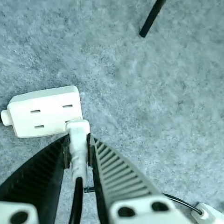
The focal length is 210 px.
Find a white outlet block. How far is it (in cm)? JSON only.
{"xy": [44, 112], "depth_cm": 14.2}
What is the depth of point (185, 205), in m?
0.216
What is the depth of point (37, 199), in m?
0.081
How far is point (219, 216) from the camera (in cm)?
22.0
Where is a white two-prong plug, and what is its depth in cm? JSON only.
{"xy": [77, 133], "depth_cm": 13.5}
